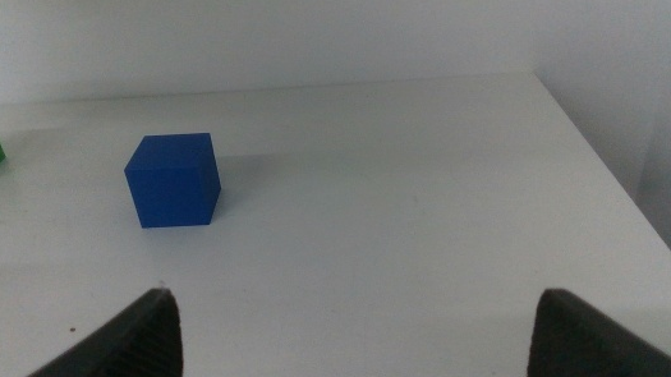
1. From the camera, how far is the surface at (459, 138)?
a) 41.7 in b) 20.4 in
b)
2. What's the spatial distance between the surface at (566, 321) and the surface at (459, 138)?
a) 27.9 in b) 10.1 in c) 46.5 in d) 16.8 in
d)
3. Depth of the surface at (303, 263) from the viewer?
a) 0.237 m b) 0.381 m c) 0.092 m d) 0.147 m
b)
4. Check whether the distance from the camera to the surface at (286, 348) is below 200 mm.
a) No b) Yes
a)
